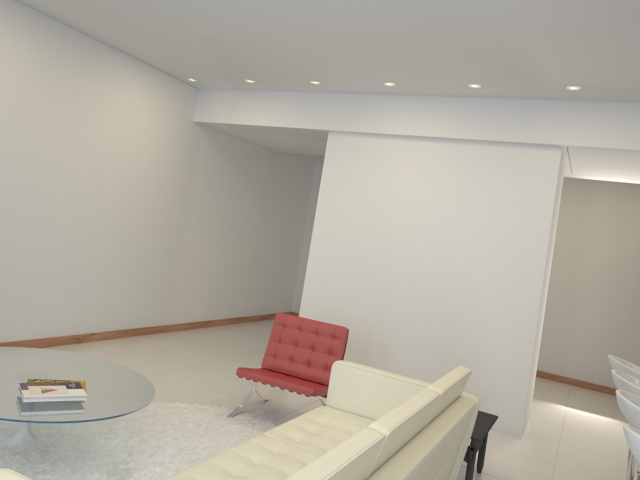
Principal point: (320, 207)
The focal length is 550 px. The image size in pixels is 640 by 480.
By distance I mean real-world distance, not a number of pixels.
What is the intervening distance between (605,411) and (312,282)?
396 centimetres

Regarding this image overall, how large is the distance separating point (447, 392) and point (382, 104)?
3.83 metres

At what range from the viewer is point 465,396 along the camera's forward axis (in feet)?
11.0

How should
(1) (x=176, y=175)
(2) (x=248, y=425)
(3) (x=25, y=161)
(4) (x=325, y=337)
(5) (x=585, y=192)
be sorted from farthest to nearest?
(5) (x=585, y=192) → (1) (x=176, y=175) → (3) (x=25, y=161) → (4) (x=325, y=337) → (2) (x=248, y=425)

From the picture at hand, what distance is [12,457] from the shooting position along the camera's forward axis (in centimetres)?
320

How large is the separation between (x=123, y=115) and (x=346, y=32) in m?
2.98

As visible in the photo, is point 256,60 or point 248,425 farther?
point 256,60

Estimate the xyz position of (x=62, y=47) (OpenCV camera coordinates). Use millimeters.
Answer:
(-2502, -1554, 5370)

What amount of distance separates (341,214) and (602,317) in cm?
449

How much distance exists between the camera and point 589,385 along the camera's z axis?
7.94 metres

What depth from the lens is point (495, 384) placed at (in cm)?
529

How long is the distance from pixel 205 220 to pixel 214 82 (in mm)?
1950

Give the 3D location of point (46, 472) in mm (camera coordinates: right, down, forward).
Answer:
(-1534, 1490, 3105)

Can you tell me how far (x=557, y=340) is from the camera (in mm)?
8199

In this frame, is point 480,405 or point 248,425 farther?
point 480,405

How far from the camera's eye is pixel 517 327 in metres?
5.26

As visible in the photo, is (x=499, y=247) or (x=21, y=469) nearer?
(x=21, y=469)

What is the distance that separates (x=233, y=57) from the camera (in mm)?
5593

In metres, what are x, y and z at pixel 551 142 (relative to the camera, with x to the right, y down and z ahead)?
(2.19, -0.62, 5.23)

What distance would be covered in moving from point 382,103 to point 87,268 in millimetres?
3653

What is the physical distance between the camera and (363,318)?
19.5 ft

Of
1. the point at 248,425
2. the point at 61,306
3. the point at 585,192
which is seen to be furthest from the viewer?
the point at 585,192

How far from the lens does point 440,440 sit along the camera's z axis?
8.27 feet
